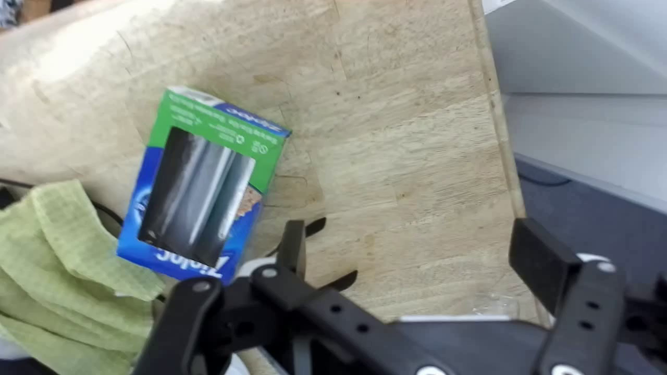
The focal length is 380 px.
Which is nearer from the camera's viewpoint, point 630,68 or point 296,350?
point 296,350

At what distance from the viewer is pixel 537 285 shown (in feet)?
0.46

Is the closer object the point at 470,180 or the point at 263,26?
the point at 263,26

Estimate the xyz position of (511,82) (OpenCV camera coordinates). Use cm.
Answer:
(42.9, -26.5, 93.4)

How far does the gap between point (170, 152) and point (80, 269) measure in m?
0.20

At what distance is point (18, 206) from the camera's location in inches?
17.75

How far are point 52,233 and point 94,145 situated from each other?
0.11 meters

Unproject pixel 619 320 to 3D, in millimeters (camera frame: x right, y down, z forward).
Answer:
(64, 30, 87)

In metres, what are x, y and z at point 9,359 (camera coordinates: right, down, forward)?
(-0.415, 0.215, 0.485)

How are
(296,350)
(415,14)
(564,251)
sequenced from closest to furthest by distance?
(296,350) → (564,251) → (415,14)

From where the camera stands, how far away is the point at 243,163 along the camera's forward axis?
0.39 m

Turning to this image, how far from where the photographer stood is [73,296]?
1.486ft

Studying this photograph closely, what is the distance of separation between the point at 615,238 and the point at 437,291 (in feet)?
4.33

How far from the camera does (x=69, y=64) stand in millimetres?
439

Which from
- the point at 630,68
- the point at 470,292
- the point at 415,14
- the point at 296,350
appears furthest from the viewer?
the point at 630,68

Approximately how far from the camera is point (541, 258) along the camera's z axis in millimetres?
136

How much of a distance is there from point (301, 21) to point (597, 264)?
15.54 inches

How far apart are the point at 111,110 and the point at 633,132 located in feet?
2.50

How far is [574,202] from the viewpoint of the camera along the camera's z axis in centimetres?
142.1

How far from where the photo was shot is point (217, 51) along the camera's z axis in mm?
436

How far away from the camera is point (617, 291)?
101 mm

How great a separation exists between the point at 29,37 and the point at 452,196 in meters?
0.53
